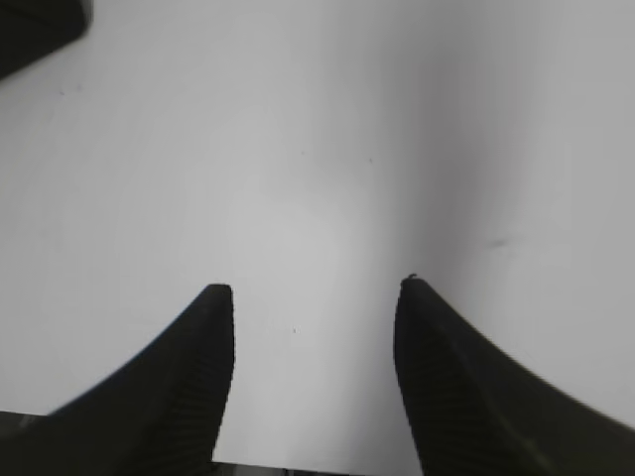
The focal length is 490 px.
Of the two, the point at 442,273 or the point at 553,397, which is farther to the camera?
the point at 442,273

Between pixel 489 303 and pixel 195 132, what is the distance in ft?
0.720

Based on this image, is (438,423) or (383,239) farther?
(383,239)

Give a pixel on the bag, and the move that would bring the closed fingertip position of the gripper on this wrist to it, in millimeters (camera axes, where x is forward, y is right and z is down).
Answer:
[35, 24], offset (122, -140, -123)

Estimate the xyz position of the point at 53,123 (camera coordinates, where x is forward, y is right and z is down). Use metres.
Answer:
(0.311, -0.169, -0.061)

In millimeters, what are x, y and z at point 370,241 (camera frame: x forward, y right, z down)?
(316, 33, 14)

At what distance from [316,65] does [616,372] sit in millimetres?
282

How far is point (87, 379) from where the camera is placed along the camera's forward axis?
1.177ft

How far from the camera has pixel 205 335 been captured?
9.4 centimetres

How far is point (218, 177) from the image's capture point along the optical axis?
312mm

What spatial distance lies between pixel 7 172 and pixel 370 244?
0.242 metres

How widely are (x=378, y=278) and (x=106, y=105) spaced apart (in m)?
0.204

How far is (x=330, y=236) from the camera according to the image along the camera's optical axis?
0.317 metres

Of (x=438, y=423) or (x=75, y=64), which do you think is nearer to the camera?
(x=438, y=423)

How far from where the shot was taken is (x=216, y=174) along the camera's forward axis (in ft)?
1.022

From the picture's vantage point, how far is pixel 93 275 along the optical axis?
0.337 meters

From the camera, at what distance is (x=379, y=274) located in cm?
32.2

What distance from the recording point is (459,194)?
0.304 m
